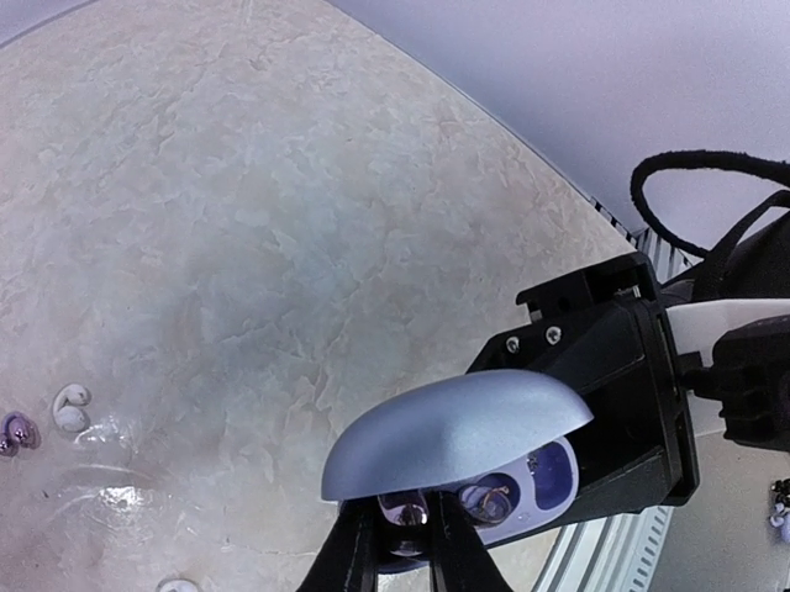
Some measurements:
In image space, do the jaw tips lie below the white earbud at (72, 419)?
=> yes
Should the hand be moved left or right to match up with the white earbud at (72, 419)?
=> left
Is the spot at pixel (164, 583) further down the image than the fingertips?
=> yes
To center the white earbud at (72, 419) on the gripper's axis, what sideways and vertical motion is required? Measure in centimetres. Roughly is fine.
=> 19 centimetres left, 6 centimetres down
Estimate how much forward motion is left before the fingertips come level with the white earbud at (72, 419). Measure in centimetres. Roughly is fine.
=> 8 centimetres
